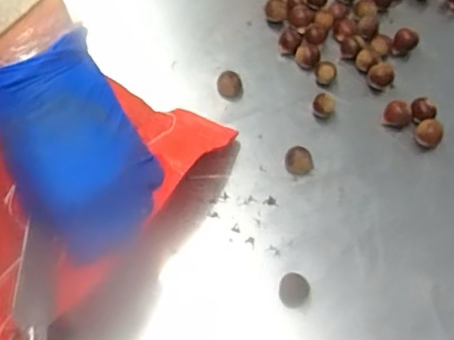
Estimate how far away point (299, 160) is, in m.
0.491
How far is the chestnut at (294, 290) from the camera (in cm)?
43.9
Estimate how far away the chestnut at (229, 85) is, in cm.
54.3
